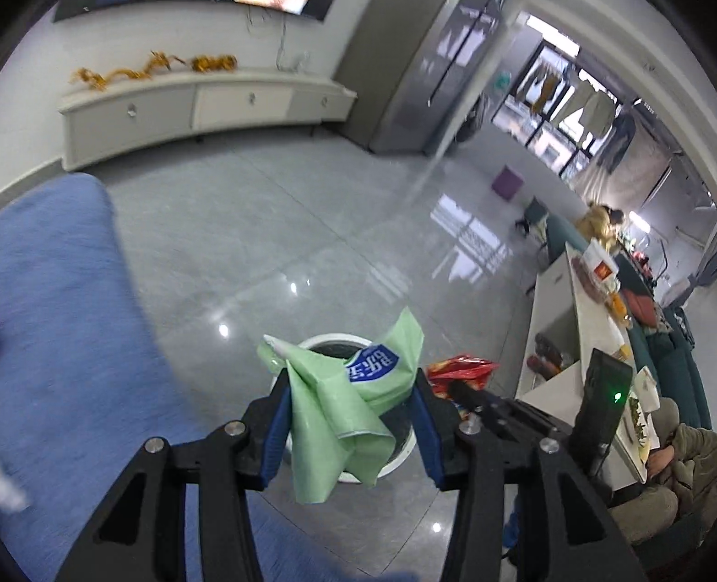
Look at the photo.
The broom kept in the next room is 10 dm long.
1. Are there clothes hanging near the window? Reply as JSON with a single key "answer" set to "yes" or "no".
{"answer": "yes"}
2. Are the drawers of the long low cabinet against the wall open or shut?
The drawers of the cabinet are shut.
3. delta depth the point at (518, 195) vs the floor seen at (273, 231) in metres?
2.342 meters.
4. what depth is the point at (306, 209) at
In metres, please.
1.143 meters.
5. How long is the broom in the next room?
The broom is 10 dm long.
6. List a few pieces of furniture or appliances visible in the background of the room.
Low cabinet, fridge, sofa, table
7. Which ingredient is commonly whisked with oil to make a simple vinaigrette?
Vinegar
